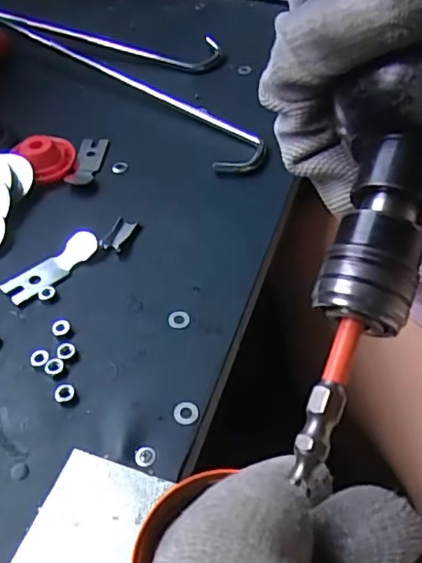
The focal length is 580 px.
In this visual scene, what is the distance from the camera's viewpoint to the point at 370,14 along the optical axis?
10.6 centimetres

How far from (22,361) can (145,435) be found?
82 mm

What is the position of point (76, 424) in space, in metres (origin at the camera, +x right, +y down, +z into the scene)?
(-0.067, 0.071, 0.286)

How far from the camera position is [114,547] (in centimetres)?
24.2

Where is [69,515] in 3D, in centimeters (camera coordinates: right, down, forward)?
(-6.2, 10.3, 25.3)

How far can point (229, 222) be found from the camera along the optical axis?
1.270ft

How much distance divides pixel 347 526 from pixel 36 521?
19.9 centimetres

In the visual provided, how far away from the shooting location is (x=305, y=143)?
0.484 feet

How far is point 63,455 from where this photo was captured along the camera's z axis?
276 millimetres

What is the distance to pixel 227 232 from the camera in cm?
38.0

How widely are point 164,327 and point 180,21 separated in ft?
1.413

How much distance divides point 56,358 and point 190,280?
9.1cm

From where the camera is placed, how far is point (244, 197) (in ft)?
1.313

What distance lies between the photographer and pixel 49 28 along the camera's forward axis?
531 mm

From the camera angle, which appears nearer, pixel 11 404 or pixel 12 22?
pixel 11 404

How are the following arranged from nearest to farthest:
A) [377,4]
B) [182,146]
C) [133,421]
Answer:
[377,4]
[133,421]
[182,146]

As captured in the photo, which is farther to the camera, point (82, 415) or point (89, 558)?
point (82, 415)

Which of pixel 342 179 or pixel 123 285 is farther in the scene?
pixel 123 285

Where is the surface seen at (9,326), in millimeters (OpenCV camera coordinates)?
(-116, 26, 327)

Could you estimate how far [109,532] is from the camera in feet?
0.809

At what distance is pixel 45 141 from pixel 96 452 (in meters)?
0.238

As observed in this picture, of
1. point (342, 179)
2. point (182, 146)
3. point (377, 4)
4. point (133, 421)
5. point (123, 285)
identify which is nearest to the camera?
point (377, 4)

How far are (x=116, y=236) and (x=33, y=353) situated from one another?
0.325ft
